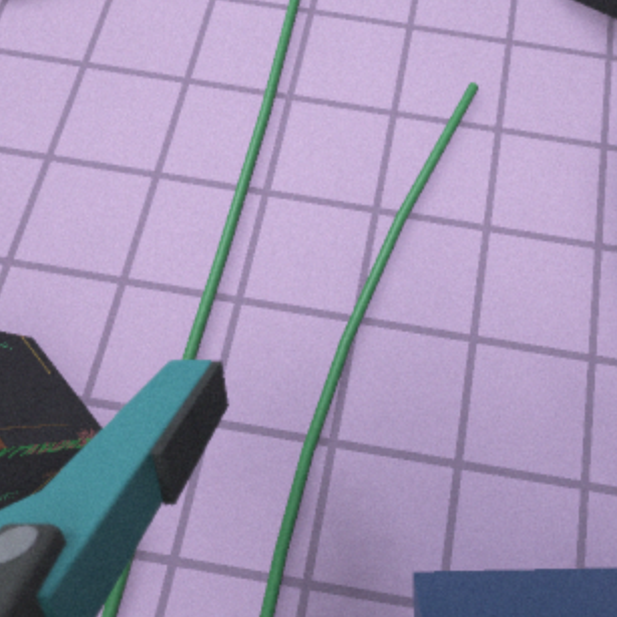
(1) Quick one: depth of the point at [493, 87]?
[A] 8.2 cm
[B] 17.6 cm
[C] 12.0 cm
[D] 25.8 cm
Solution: B
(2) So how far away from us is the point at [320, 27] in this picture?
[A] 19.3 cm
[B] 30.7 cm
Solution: A
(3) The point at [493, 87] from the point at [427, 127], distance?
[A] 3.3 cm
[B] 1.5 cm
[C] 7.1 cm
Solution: A
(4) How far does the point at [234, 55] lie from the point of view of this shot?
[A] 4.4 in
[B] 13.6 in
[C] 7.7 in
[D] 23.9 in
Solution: C
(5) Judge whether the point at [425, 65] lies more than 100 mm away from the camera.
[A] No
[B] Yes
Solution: B
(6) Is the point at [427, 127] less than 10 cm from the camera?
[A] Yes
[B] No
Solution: B
